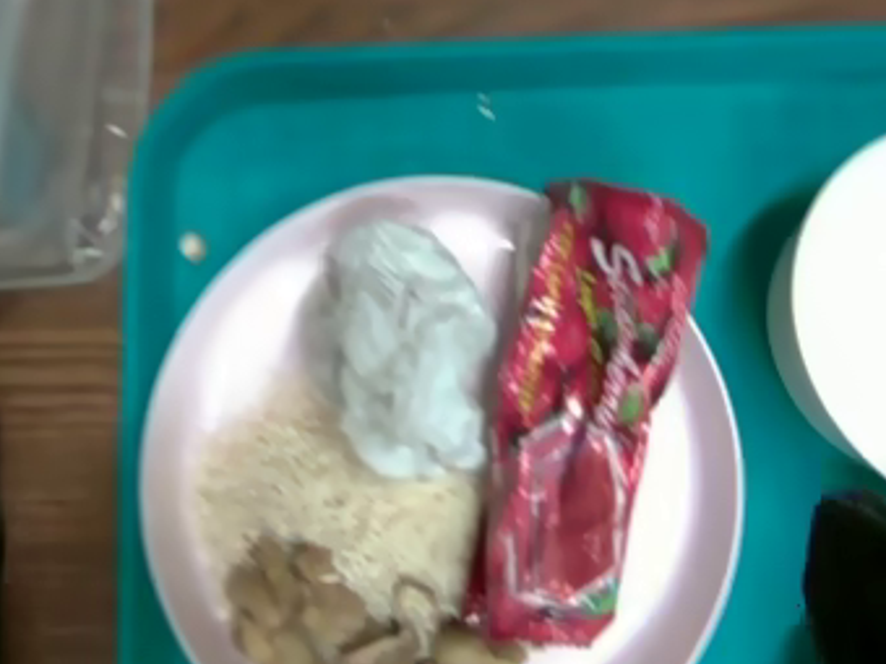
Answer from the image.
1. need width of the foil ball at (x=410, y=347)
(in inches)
2.0
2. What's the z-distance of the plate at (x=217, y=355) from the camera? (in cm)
27.9
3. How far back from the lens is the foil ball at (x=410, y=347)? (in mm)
260
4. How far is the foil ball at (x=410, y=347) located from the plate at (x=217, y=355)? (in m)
0.066
